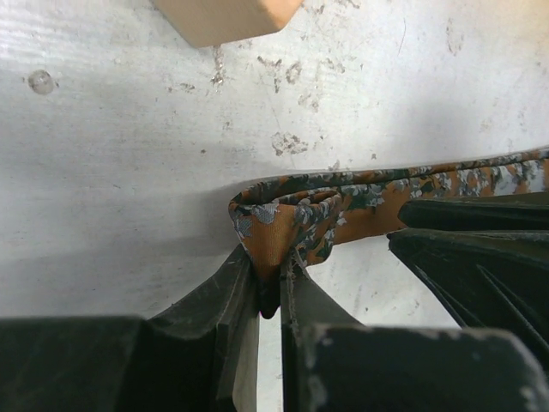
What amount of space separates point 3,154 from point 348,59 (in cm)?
15.3

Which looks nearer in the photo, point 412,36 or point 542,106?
point 412,36

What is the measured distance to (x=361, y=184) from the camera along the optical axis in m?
0.207

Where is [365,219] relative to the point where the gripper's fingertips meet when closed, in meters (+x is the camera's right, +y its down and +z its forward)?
(0.054, -0.011, 0.061)

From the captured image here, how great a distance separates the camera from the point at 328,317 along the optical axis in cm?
7.8

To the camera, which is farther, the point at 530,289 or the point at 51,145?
the point at 530,289

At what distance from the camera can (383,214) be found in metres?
0.217

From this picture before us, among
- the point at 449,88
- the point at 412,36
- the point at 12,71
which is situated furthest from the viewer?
the point at 449,88

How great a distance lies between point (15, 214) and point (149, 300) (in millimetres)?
59

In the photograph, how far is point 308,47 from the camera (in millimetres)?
172

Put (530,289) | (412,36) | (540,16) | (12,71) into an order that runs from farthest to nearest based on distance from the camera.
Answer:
(540,16) > (412,36) > (530,289) > (12,71)

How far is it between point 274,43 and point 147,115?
0.064 m

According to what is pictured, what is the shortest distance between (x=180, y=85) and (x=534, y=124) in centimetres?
37.0

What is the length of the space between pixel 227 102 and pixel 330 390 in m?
0.138

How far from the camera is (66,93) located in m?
0.118

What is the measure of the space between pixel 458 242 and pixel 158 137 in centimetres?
12.8

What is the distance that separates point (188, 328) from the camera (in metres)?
0.069

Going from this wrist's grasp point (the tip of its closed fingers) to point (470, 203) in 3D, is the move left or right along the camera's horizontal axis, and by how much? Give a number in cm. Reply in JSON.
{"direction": "right", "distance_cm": 9.6}

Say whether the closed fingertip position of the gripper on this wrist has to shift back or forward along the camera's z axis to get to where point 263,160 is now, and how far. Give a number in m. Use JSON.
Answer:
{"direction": "forward", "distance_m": 0.021}

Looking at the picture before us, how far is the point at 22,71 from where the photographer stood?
11.0 cm

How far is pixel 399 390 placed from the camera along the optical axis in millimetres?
29

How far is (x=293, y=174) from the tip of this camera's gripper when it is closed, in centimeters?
5.0

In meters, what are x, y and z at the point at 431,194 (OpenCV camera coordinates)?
(0.104, -0.008, 0.243)

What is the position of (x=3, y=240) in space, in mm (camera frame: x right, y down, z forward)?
(-85, 11, 117)

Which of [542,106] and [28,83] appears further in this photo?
[542,106]

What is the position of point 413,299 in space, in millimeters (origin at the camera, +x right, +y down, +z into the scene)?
(111, 74, 290)

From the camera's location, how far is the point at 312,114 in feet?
0.598
